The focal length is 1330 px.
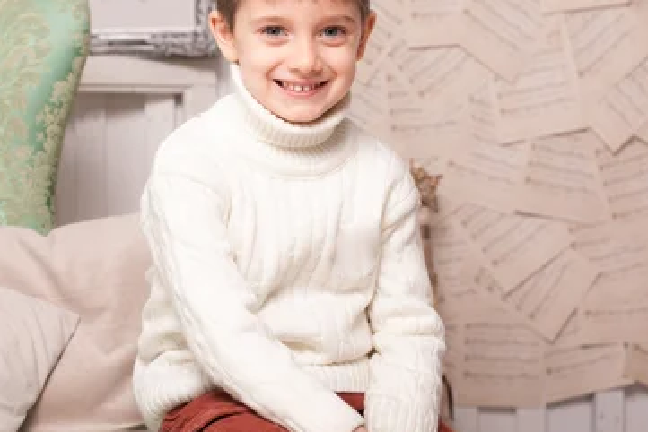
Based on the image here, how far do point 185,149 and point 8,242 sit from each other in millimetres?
457

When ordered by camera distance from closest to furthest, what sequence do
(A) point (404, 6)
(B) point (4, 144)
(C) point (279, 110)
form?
(C) point (279, 110)
(B) point (4, 144)
(A) point (404, 6)

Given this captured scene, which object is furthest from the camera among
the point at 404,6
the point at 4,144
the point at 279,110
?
the point at 404,6

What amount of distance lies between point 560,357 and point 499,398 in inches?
5.9

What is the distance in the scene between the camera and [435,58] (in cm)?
265

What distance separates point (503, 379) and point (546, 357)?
97 mm

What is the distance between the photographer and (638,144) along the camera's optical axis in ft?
8.74

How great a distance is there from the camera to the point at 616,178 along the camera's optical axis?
266 centimetres

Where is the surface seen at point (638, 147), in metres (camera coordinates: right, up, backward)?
(0.63, 0.14, -2.66)

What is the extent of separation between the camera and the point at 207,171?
1.68 m

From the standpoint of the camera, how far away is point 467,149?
105 inches

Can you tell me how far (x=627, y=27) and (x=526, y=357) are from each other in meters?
0.69

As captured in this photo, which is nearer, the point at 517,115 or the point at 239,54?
the point at 239,54

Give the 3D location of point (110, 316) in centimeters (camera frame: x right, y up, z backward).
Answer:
(-32, -15, -198)

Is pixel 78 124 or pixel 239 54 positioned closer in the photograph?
pixel 239 54

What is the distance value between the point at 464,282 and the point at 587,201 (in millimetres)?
295

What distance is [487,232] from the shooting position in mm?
2674

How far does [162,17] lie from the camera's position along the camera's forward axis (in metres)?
2.58

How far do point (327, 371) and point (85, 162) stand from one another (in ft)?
3.73

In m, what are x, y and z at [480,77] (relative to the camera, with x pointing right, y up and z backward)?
(0.31, 0.27, -2.64)

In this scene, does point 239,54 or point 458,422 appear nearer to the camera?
point 239,54

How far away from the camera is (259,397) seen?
1.56 metres

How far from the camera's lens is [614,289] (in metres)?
2.68
